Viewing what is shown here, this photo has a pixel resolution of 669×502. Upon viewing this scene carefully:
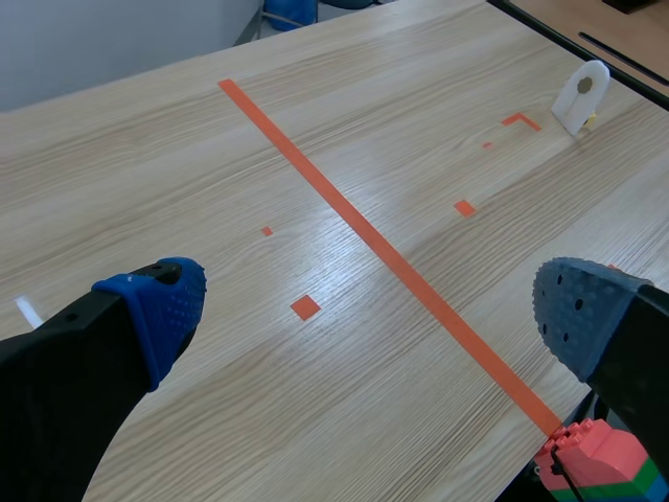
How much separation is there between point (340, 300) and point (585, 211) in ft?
1.042

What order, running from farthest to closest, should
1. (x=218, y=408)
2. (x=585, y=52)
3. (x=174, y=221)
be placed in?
(x=585, y=52) → (x=174, y=221) → (x=218, y=408)

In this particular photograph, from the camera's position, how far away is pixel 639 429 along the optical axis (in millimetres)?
80

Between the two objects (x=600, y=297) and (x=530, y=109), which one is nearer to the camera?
(x=600, y=297)

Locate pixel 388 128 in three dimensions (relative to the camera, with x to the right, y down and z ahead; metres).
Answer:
(0.063, -0.165, 0.515)

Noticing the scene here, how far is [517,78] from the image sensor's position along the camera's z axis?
614 mm

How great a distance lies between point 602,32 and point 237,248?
2.526 feet

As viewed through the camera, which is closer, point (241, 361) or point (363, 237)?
point (241, 361)

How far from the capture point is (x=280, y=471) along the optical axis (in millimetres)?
294

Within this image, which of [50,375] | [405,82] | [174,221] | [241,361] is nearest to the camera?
[50,375]

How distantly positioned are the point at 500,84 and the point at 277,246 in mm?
436

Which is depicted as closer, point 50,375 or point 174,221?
point 50,375

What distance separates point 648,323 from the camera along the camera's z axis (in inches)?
3.02

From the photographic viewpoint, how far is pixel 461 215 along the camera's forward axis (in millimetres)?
447

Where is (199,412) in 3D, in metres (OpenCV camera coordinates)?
(-0.105, 0.115, 0.308)

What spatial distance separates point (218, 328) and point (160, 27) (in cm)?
117.0

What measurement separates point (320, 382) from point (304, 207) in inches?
7.15

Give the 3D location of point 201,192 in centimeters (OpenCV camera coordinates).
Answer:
(-14.0, -6.9, 42.1)

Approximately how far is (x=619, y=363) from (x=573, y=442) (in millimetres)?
271

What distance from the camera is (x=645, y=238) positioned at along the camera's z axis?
1.518 ft

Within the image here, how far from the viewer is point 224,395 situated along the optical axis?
0.317 metres

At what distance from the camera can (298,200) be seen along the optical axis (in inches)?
17.00

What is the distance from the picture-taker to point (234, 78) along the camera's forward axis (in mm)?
532
